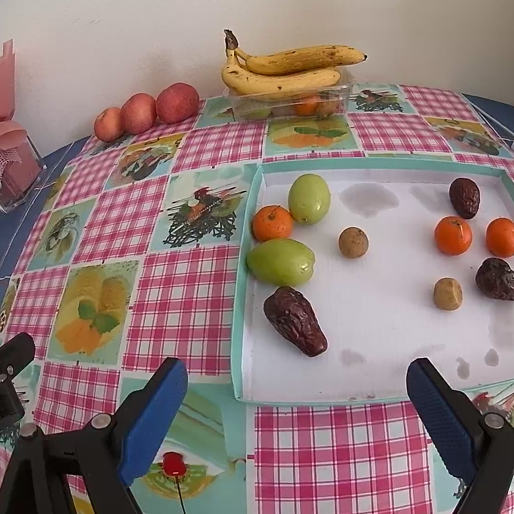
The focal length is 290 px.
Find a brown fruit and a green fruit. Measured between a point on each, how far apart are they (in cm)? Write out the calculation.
Brown fruit: at (352, 241), depth ≈ 23.2 cm
Green fruit: at (279, 262), depth ≈ 21.5 cm
Gap in the image plane ≈ 6.2 cm
Depth gap = 23.2 - 21.5 = 1.7 cm
Distance = √(gap in the image plane² + depth gap²) = √(6.2² + 1.7²) = 6.4 cm
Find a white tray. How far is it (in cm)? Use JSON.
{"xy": [378, 315], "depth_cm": 21.8}
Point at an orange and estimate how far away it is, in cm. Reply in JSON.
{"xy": [451, 231], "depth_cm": 21.9}
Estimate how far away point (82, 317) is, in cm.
24.2
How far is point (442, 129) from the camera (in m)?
0.347
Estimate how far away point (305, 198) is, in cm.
24.4
